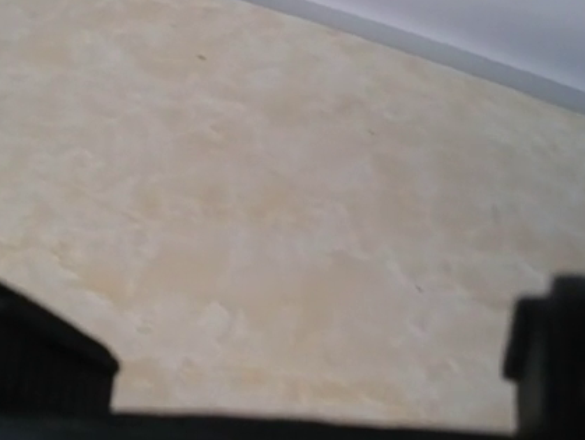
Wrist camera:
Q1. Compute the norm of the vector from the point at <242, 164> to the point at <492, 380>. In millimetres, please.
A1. 165 mm.

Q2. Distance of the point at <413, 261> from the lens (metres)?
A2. 0.339 m.

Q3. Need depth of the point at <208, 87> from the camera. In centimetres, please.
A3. 40.3 cm.

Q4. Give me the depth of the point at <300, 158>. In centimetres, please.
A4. 37.3 cm.

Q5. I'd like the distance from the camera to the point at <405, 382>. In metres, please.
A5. 0.306 m.

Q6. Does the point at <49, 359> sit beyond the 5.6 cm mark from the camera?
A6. Yes.

